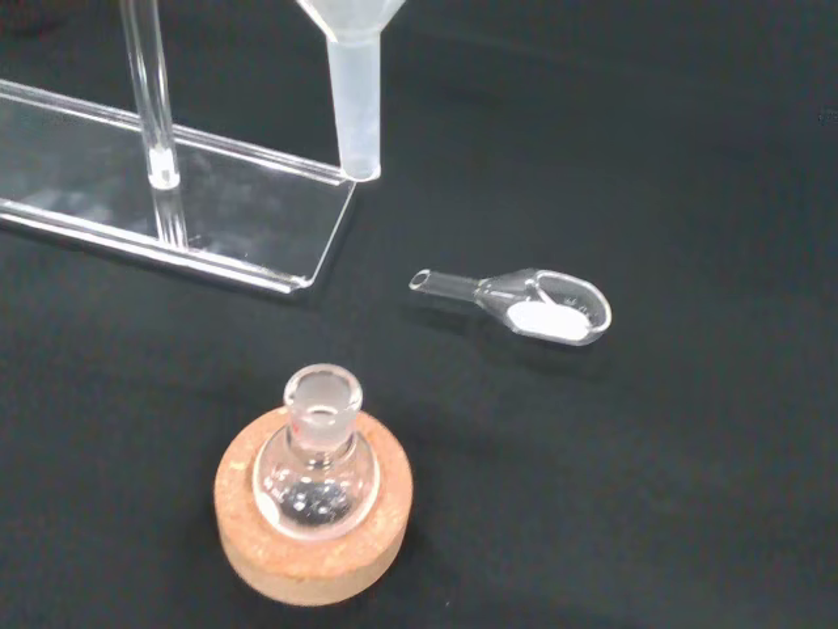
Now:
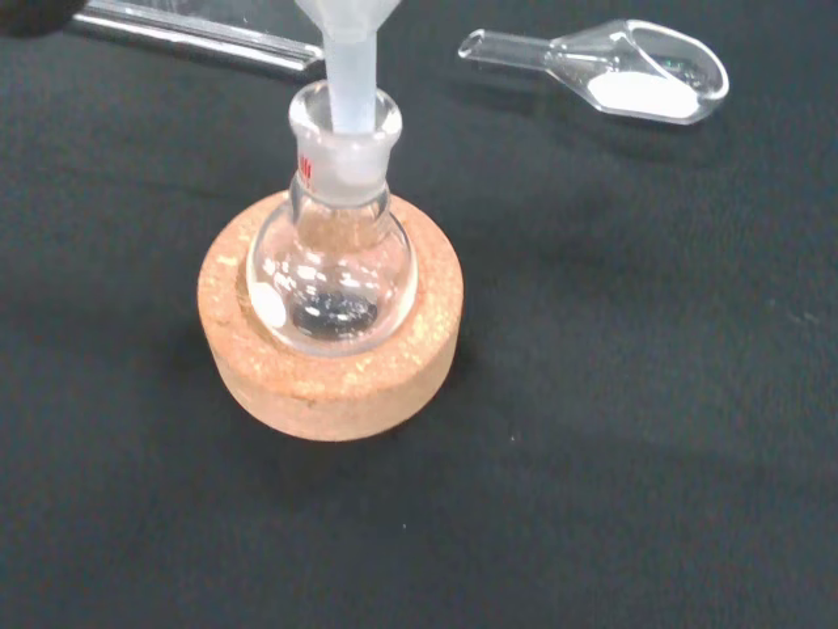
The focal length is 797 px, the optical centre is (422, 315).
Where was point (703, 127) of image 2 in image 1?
[593, 346]
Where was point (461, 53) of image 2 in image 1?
[412, 285]
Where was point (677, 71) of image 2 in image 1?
[573, 304]
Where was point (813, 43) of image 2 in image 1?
[678, 278]
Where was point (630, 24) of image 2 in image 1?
[538, 273]
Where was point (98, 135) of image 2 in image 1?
[126, 348]
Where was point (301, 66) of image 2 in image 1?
[288, 290]
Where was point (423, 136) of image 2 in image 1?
[382, 350]
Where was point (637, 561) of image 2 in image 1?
out of view
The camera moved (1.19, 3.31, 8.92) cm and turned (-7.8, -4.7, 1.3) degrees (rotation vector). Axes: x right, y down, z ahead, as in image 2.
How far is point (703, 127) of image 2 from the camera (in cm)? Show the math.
Match in image 1: (593, 346)
Lens distortion: small
With the camera's turn undone = (593, 346) rotated by (7.8, 4.7, -1.3) degrees = (663, 232)
Disparity in y = 232 − 127 = 105 px
Pixels from centre = 232 − 315 = -83 px
Depth = (focal length × move down − pixels from centre × move ahead) / disparity = (797 × 3.31 − (-83) × 8.92) / 105 = (2638.07 − (-740.36)) / 105 = 3378.43 / 105 = 32.2 cm
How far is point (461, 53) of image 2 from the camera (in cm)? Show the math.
Match in image 1: (412, 285)
Lens distortion: small
With the camera's turn undone = (412, 285) rotated by (7.8, 4.7, -1.3) degrees = (476, 174)
Disparity in y = 174 − 53 = 121 px
Pixels from centre = 174 − 315 = -141 px
Depth = (focal length × move down − pixels from centre × move ahead) / disparity = (797 × 3.31 − (-141) × 8.92) / 121 = (2638.07 − (-1257.72)) / 121 = 3895.79 / 121 = 32.2 cm
